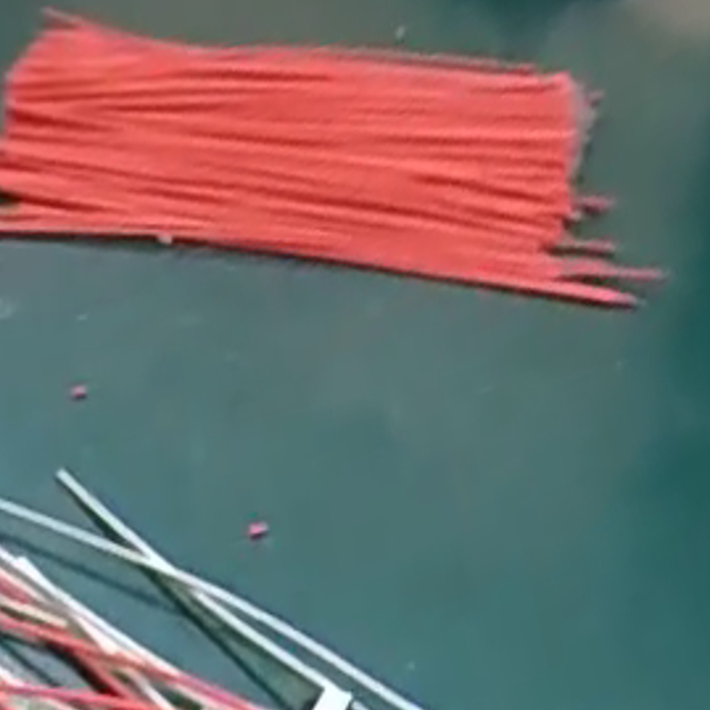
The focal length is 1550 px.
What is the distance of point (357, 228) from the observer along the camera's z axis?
1.256ft

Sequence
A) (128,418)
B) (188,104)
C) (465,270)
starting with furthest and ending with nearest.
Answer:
(188,104) → (465,270) → (128,418)

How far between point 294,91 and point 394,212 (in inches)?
2.10

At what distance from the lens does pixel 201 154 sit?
39.8cm

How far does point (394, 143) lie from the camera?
401 millimetres

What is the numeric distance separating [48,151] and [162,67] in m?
0.042

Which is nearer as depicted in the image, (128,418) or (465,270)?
(128,418)

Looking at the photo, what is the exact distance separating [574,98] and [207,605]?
20.7cm

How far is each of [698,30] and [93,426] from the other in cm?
35.6

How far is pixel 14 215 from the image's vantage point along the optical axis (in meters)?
0.377

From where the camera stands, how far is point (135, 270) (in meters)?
0.364

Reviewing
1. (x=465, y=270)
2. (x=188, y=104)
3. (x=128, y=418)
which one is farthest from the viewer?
(x=188, y=104)

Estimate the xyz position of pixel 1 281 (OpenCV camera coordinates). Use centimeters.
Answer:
(-8.0, -1.7, 36.0)

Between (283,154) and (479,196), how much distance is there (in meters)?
0.052

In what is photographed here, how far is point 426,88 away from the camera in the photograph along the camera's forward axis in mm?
420

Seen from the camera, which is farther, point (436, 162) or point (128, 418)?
point (436, 162)

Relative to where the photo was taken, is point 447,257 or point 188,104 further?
point 188,104

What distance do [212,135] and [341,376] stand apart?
0.101m

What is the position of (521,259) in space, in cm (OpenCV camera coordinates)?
(4.0, -2.3, 37.0)

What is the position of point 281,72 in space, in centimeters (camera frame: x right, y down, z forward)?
(-2.0, -7.6, 42.6)

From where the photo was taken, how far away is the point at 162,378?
332 mm

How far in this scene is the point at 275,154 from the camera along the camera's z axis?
15.77 inches

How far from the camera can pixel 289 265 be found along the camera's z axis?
36.8 cm
